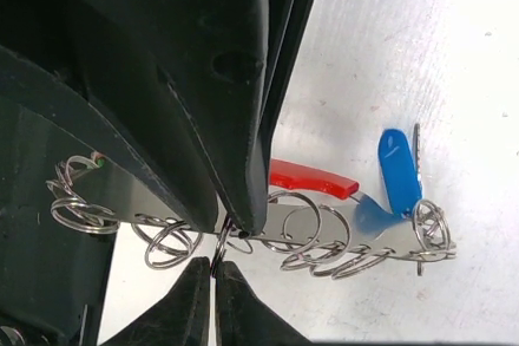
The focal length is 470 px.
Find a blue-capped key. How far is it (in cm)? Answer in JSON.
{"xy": [395, 157], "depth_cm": 24.6}
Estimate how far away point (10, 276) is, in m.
0.358
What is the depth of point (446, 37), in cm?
22.7
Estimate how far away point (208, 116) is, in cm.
9.1
